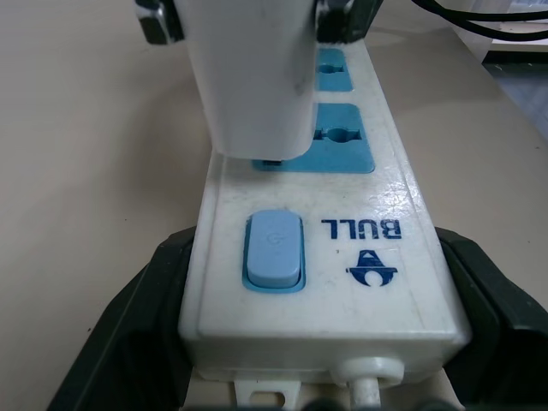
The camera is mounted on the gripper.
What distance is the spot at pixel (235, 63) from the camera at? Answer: approx. 61 mm
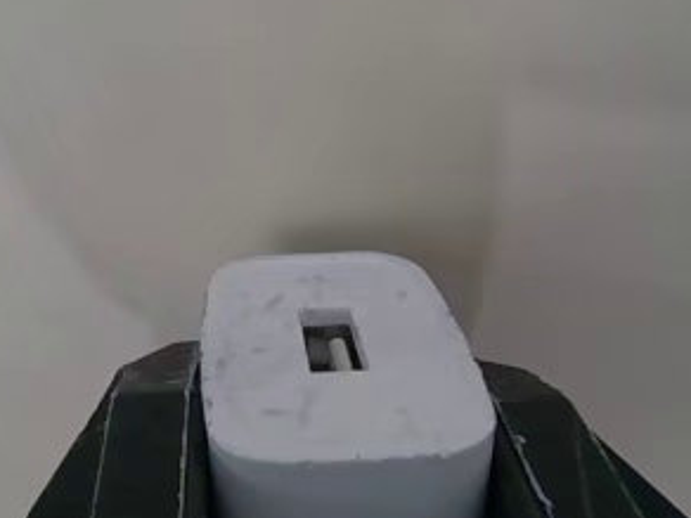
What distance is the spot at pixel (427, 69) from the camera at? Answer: approx. 103 mm
